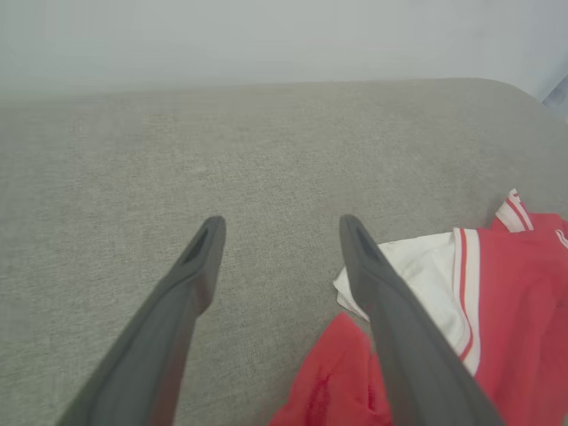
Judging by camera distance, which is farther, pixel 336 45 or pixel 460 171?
pixel 336 45

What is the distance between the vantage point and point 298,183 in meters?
0.262

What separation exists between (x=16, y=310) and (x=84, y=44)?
1.299ft

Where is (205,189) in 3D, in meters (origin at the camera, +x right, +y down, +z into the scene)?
(-0.066, -0.020, 0.244)

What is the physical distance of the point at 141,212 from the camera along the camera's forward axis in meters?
0.223

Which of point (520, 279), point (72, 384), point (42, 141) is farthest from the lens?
point (42, 141)

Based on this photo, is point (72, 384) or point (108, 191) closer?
point (72, 384)

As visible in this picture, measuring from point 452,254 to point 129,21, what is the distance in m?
0.494

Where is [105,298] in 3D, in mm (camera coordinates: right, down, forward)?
(-112, 54, 184)

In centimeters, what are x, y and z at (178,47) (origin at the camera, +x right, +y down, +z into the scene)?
(-16.5, -25.9, 44.4)

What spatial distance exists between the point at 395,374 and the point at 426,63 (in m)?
0.727

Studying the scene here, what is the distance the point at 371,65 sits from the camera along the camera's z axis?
0.578 metres

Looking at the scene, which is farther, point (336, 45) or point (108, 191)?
point (336, 45)

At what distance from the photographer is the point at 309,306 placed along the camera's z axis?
199mm

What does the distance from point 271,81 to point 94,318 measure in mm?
486

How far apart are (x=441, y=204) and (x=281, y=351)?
0.201 meters

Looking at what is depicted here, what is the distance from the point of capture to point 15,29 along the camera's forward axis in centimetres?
36.0

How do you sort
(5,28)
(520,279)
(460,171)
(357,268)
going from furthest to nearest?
(5,28)
(460,171)
(520,279)
(357,268)

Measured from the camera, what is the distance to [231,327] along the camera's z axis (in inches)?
7.29

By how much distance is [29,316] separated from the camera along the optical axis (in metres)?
0.172

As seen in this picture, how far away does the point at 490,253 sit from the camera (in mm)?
216

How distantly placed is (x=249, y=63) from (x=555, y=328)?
0.528m

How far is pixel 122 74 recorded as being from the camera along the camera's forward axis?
17.70 inches
